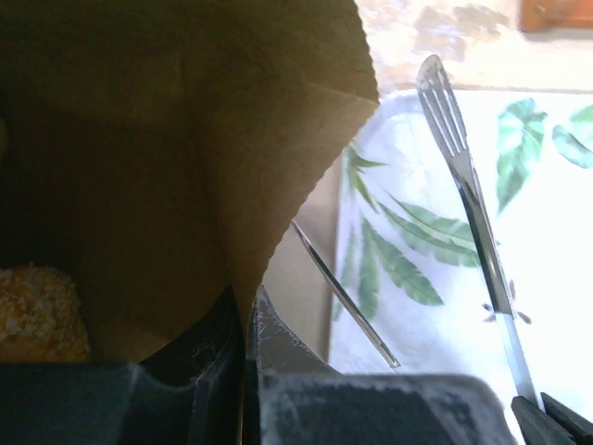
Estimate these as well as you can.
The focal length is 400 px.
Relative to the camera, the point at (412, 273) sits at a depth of 0.26 m.
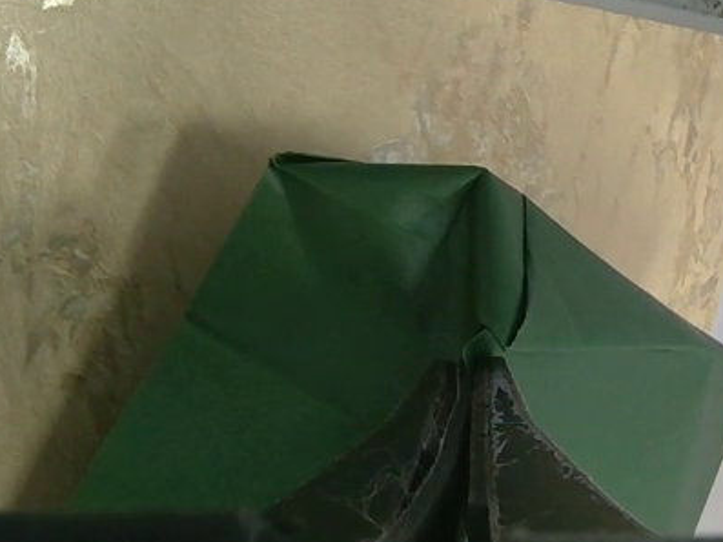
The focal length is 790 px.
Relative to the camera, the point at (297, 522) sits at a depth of 0.08 m.
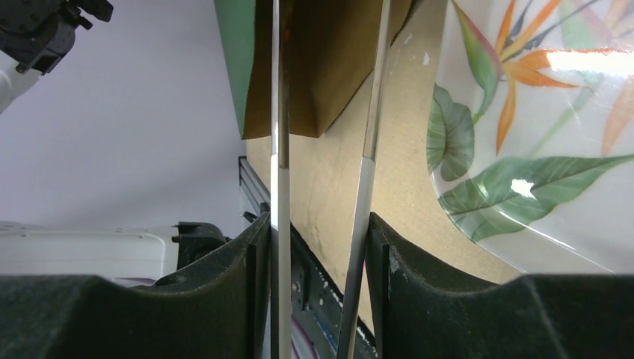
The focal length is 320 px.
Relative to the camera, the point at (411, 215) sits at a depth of 0.22 m.
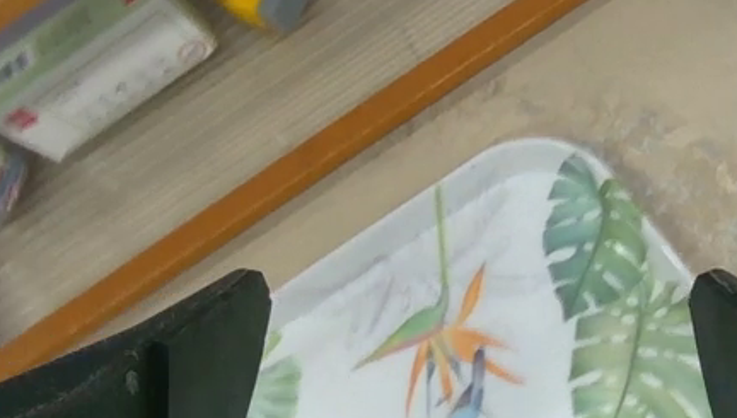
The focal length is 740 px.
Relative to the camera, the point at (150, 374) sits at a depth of 0.10 m.
